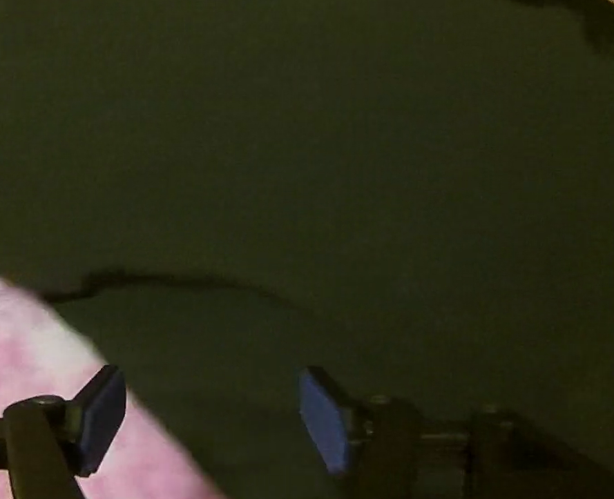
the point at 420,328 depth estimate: 0.265m.
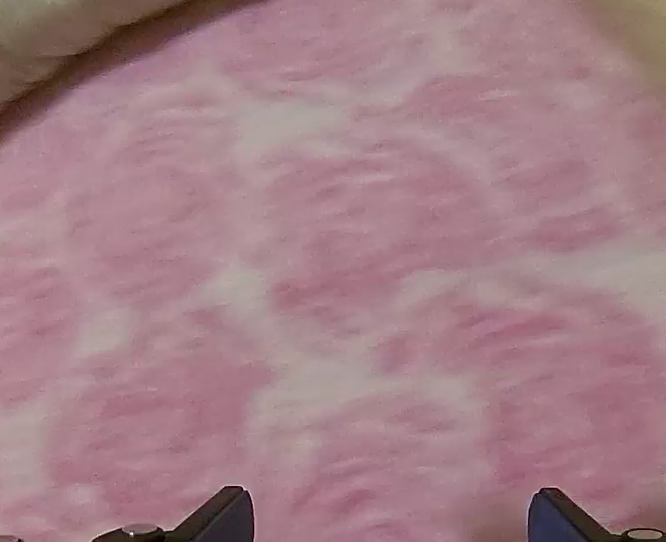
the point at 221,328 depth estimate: 0.337m.
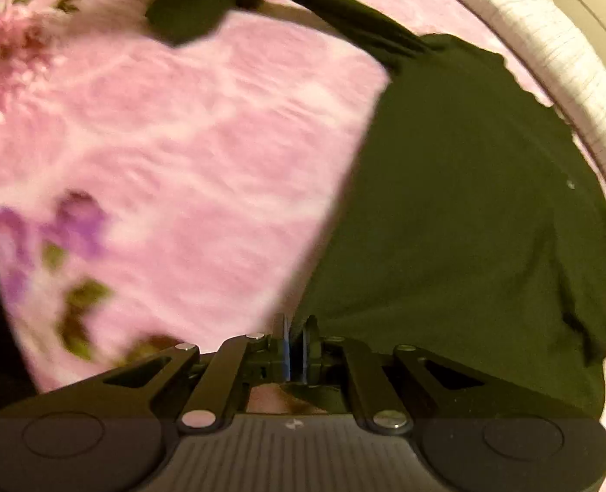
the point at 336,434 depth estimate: 0.054m.
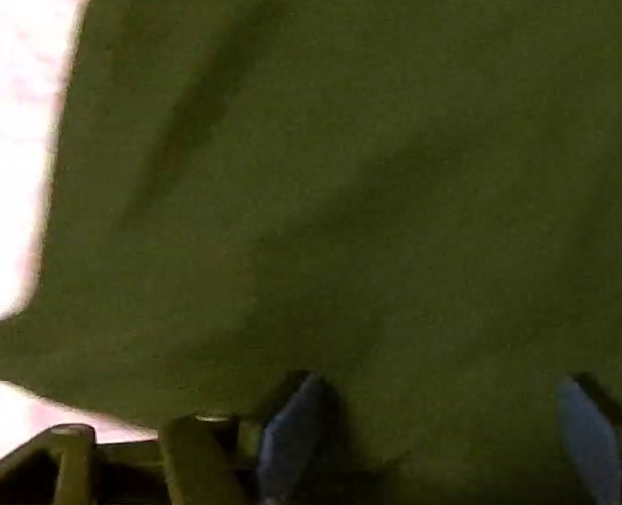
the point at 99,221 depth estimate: 0.216m.
